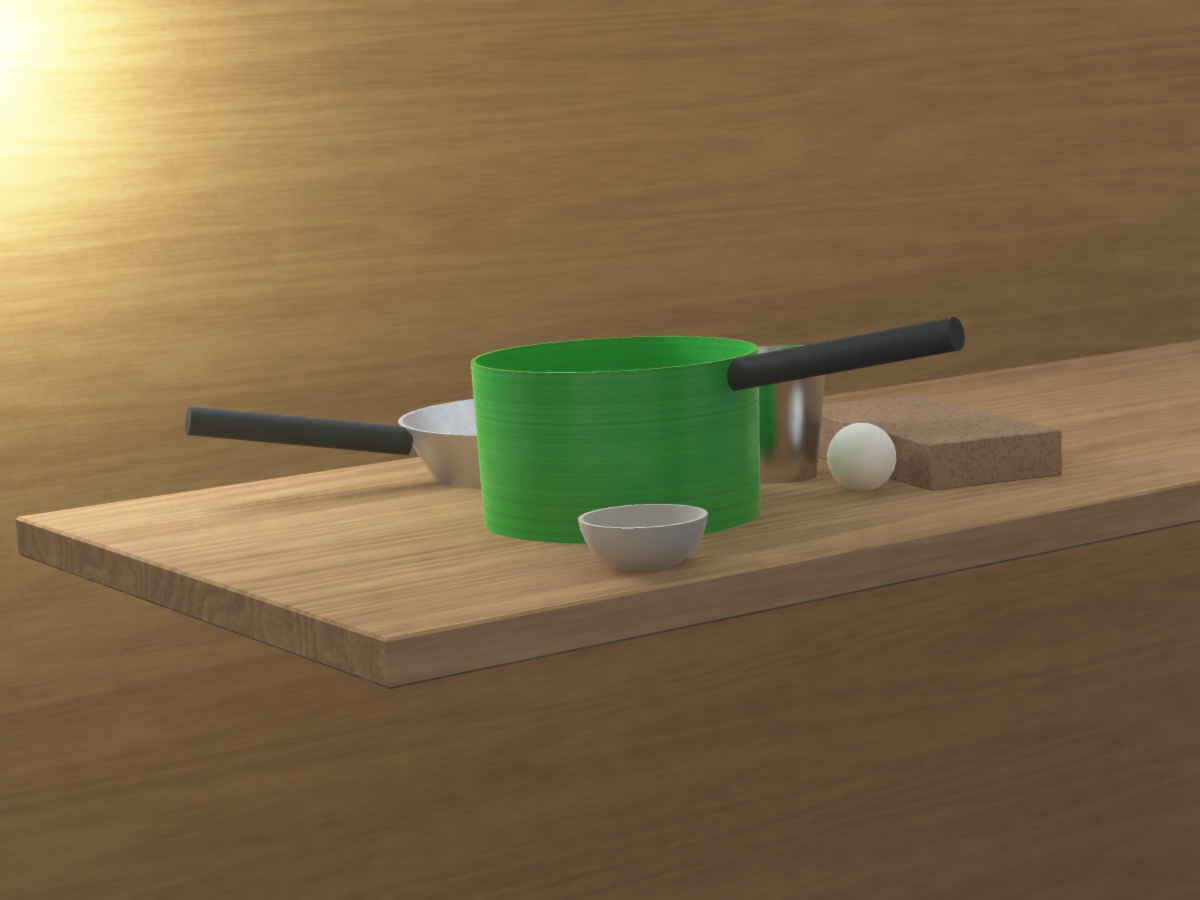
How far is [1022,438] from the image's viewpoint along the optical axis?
1.826 m

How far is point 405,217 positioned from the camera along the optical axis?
2282 mm

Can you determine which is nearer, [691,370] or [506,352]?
[691,370]

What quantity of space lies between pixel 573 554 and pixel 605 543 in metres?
0.086

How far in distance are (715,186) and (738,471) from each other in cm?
81.8

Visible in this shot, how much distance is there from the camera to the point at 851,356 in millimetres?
1628

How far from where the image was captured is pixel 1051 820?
2829 mm

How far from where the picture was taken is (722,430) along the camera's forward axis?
168.7 centimetres

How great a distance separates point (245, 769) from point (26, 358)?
424mm

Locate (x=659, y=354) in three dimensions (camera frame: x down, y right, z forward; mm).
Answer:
(-70, 43, 1840)

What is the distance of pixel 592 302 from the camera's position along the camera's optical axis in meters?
2.407

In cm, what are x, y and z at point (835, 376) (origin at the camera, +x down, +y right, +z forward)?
(-7.6, 24.2, 258.6)

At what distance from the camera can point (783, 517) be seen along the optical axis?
68.20 inches

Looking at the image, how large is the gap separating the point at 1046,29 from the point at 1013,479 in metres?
1.011

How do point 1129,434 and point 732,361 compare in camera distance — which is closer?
point 732,361

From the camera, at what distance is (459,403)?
2065 mm

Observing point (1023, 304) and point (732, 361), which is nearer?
point (732, 361)

